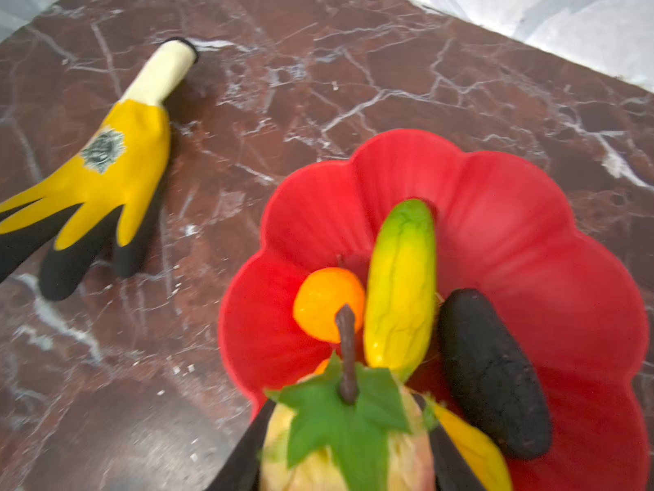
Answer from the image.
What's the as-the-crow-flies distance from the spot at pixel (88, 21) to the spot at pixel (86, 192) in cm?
27.8 centimeters

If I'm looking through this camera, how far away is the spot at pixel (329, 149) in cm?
27.4 centimeters

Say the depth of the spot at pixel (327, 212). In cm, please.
21.9 centimeters

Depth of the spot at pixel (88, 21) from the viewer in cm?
36.9 centimeters

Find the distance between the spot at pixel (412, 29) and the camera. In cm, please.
32.0 centimeters

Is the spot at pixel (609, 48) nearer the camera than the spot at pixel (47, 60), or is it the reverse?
the spot at pixel (609, 48)

